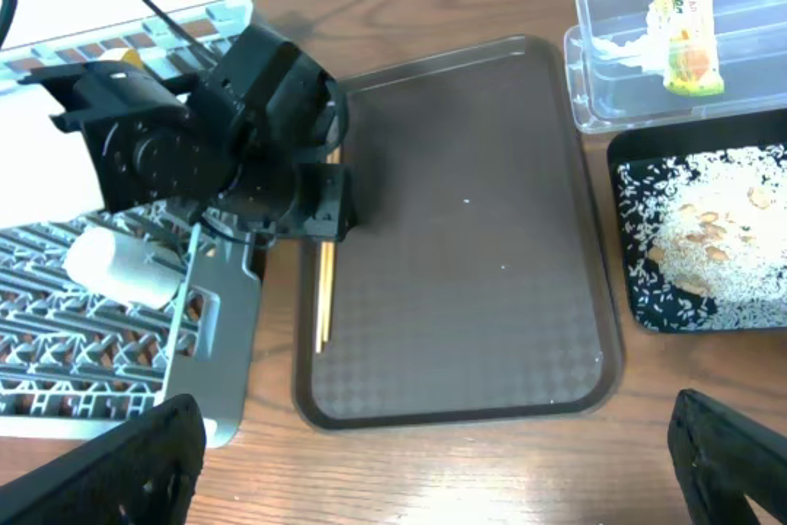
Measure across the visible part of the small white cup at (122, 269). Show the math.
Physical size ≈ 6.6 cm
Opposite edges: (113, 299), (134, 237)
Size in pixels = √((134 − 113)² + (299 − 237)²) = 65 px
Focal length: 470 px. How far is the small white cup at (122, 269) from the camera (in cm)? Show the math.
Depth = focal length × physical size ÷ size in pixels = 470 × 6.6 ÷ 65 = 47.7 cm
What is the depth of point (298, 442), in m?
0.448
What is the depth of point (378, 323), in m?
0.467
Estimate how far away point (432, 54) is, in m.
0.567
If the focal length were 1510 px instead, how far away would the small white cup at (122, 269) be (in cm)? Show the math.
Depth = focal length × physical size ÷ size in pixels = 1510 × 6.6 ÷ 65 = 153.3 cm
